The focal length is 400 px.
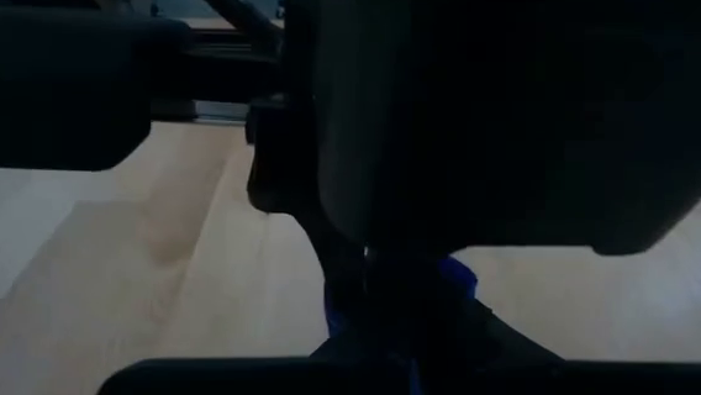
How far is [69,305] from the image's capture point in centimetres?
20.3

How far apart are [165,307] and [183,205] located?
0.263 ft

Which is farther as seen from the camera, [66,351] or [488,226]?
[66,351]

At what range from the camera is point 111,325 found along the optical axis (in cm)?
19.4

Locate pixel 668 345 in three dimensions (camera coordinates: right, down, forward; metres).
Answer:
(0.155, 0.072, 0.183)

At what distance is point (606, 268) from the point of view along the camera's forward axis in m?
0.222

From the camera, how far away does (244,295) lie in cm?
20.7

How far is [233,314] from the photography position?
0.198 metres

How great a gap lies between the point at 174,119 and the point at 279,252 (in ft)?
0.449

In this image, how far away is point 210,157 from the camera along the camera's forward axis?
1.003ft

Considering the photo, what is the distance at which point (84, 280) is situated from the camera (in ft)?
0.703

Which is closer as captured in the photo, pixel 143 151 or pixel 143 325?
pixel 143 325

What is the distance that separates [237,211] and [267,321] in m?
0.087

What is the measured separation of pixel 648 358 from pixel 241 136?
0.301 m

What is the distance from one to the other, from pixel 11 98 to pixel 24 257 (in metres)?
0.200

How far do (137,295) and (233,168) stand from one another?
0.378 ft

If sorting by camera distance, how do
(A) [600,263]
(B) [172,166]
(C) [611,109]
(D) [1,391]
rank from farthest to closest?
(B) [172,166]
(A) [600,263]
(D) [1,391]
(C) [611,109]

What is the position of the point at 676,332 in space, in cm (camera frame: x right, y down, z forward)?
(16.3, 6.8, 18.8)

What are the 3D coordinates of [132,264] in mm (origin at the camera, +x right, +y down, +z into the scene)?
(-119, 37, 223)

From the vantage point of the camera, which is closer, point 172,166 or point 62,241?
point 62,241

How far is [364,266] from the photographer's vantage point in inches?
4.74

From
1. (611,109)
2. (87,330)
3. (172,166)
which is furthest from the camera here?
(172,166)

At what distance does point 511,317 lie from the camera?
0.643 ft
